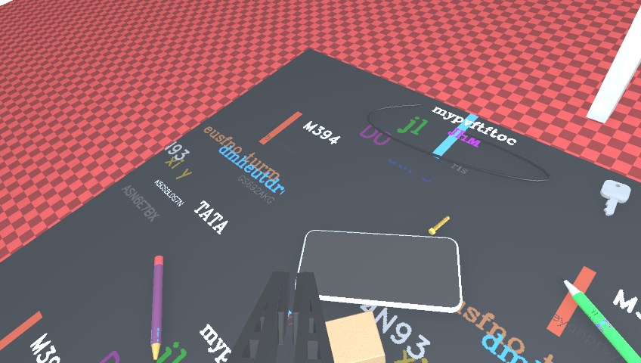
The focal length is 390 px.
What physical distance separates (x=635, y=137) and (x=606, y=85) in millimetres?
243

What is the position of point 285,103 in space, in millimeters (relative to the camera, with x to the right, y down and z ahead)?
(-52, -114, 571)

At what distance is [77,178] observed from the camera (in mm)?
1842

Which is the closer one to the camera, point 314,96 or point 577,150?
point 314,96

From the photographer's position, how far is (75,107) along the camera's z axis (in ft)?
7.349

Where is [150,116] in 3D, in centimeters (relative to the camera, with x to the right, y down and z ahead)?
(-90.9, -34.6, 207.2)

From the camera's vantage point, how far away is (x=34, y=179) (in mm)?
1880

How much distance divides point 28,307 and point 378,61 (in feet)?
6.426

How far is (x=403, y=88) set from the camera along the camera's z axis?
0.554m

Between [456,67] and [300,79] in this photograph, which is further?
[456,67]

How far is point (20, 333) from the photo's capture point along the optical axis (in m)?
0.393

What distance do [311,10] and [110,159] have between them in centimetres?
157.6

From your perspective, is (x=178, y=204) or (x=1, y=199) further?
(x=1, y=199)

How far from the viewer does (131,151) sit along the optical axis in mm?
1910

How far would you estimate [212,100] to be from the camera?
2087 millimetres

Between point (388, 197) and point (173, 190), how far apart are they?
0.885 ft

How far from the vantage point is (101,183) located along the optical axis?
179.4cm
